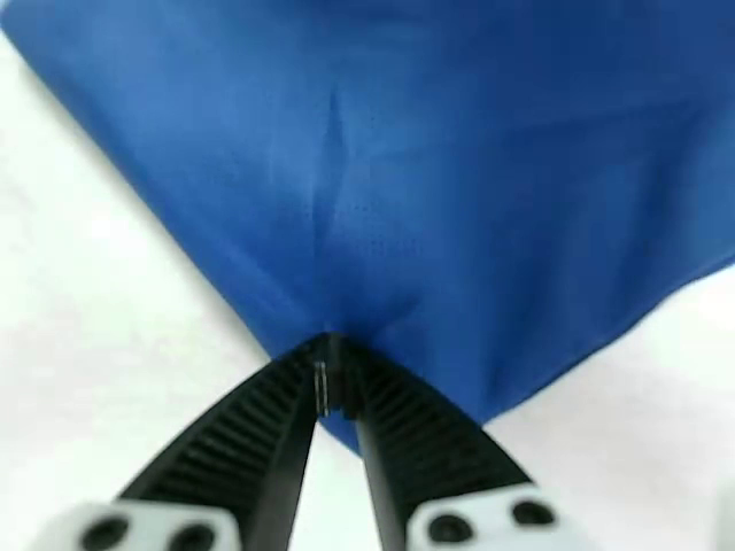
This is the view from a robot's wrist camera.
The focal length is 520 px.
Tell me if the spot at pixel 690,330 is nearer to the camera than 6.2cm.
no

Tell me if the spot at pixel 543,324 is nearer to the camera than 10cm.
no

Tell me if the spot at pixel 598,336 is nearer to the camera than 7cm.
no

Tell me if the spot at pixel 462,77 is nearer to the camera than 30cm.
yes

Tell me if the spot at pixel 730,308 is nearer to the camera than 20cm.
yes

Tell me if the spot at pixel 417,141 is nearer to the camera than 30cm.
yes

